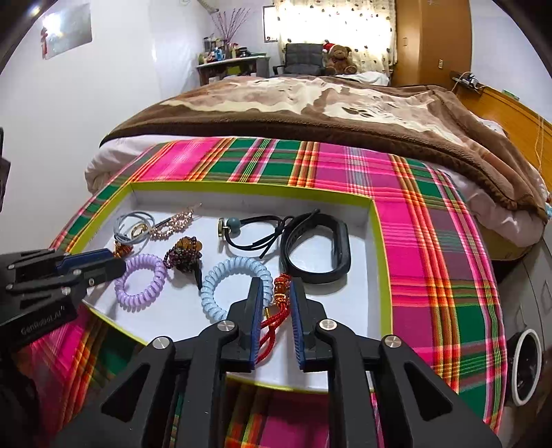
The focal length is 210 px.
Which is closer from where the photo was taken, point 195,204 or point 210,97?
point 195,204

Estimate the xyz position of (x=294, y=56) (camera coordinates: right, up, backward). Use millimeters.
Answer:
(217, 1916, -1730)

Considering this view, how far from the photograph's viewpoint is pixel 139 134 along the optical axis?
51.7 cm

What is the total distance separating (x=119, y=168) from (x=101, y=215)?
0.473 m

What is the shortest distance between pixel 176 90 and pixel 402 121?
1987mm

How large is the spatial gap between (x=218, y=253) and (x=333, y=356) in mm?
134

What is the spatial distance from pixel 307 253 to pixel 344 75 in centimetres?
232.3

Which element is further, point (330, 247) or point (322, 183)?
point (322, 183)

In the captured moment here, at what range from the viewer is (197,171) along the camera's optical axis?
0.909 feet

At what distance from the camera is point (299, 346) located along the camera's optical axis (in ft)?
0.234

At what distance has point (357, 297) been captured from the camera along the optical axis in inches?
5.58

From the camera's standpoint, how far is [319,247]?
17.4 cm

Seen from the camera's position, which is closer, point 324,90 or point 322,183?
point 322,183

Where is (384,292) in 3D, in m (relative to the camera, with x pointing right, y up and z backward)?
(0.068, -0.038, -0.115)

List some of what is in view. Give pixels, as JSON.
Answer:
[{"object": "light blue spiral tie", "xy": [210, 296]}, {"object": "red beaded cord bracelet", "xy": [281, 289]}, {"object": "black band", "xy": [342, 248]}, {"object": "purple spiral hair tie", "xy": [138, 298]}]

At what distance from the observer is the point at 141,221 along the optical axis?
8.33 inches

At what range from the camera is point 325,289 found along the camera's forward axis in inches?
5.84

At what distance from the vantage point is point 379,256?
0.135m
